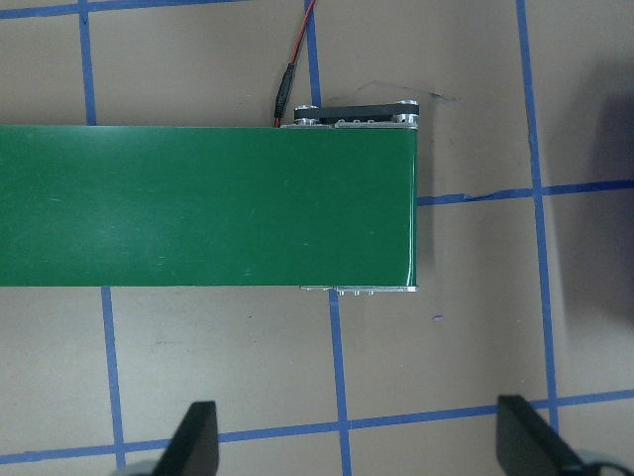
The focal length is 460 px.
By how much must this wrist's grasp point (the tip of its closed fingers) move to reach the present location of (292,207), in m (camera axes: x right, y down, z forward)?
(-0.040, -0.086, 0.276)

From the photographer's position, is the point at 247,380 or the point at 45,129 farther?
the point at 247,380

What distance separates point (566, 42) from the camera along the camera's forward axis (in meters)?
0.515

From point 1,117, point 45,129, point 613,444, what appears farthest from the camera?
point 613,444

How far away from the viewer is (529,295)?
0.519 metres

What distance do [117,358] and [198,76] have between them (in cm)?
31.9

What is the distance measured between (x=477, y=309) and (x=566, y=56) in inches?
11.96

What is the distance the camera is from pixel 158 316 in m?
0.499

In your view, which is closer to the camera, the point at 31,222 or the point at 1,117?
the point at 31,222

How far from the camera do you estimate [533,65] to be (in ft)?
1.688

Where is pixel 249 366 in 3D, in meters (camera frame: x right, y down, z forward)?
(-0.081, 0.145, 0.505)

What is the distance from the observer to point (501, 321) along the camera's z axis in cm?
51.8

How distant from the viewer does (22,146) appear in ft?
1.391

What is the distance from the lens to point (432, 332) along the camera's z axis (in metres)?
0.514

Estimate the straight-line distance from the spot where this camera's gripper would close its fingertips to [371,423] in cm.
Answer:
38.6

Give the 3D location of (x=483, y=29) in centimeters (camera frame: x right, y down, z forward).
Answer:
(18.0, -23.0, 51.1)

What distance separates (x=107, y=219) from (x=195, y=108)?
0.508 ft

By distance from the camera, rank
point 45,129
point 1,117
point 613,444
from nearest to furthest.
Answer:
point 45,129 < point 1,117 < point 613,444

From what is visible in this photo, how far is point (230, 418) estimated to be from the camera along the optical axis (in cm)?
50.5

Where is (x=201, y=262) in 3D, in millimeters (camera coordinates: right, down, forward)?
(-115, 26, 433)

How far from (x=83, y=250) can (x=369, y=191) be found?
274mm

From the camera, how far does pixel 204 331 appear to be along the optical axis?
50.2cm

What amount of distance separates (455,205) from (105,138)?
366 mm

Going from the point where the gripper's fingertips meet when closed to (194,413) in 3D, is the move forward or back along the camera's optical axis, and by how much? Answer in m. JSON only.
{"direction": "back", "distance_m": 0.025}

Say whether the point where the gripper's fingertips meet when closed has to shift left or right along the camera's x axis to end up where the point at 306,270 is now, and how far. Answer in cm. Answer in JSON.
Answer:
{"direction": "left", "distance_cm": 2.6}

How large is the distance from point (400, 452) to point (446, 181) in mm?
308

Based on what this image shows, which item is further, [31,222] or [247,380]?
[247,380]
